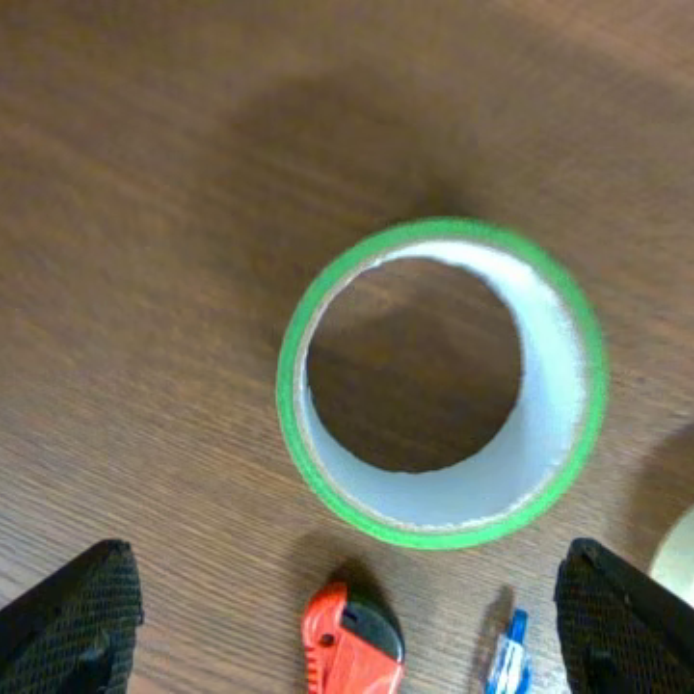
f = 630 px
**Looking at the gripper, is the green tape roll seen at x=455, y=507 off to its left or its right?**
Right.

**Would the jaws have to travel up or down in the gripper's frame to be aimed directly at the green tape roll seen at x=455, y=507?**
Down.

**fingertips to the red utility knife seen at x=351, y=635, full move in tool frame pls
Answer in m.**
Left by 0.001m / down by 0.104m / forward by 0.074m.

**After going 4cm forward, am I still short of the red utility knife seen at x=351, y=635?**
Yes.

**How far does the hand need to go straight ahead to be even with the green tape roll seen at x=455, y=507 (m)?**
About 0.072m.

